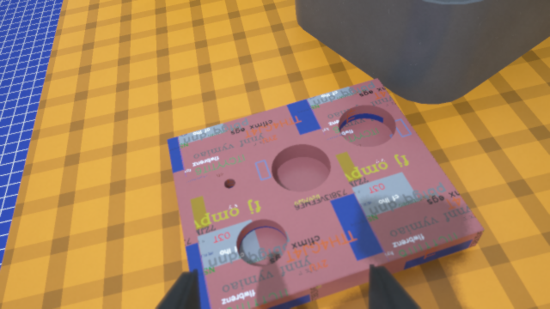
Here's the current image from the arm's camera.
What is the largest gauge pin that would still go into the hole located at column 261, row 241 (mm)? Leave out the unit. 22
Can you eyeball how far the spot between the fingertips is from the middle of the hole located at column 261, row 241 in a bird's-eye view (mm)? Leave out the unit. 46
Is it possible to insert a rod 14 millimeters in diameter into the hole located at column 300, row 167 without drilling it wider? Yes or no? Yes
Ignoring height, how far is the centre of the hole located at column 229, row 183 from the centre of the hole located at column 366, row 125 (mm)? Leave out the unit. 77
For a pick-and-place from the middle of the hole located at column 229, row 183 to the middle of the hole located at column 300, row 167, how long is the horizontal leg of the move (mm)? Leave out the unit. 36
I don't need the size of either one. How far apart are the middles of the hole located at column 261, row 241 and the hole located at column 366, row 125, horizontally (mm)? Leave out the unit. 83
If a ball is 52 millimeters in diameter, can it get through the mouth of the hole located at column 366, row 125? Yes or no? No
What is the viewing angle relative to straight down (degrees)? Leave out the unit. 39
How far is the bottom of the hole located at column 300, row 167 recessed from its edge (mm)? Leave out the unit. 11
